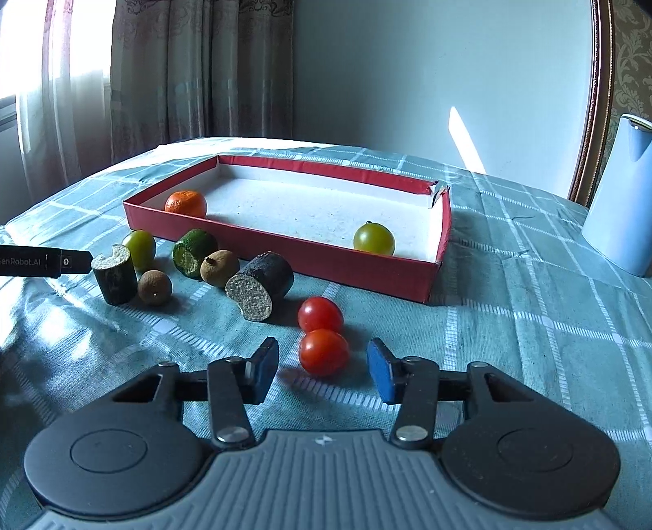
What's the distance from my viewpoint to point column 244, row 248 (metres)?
0.237 metres.

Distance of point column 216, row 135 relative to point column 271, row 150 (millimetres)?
620 millimetres.

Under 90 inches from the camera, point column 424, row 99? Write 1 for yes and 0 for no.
1

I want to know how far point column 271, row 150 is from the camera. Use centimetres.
56.8 centimetres.

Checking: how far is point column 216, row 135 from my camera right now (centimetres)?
103.1 centimetres.

